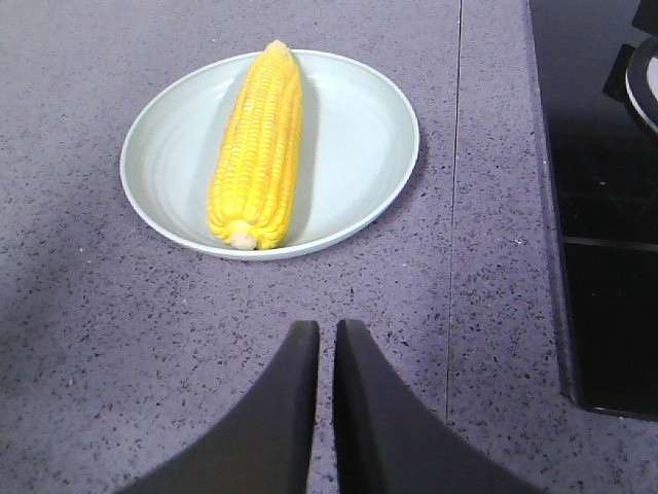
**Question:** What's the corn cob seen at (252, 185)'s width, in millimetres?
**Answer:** Maybe 46 mm.

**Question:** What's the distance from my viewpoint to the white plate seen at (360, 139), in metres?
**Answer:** Roughly 0.365 m from the viewpoint.

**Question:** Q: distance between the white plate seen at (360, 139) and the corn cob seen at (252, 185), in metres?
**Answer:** It comes to 0.112 m.

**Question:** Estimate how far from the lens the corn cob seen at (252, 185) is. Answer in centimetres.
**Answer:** 28.3 cm from the camera.

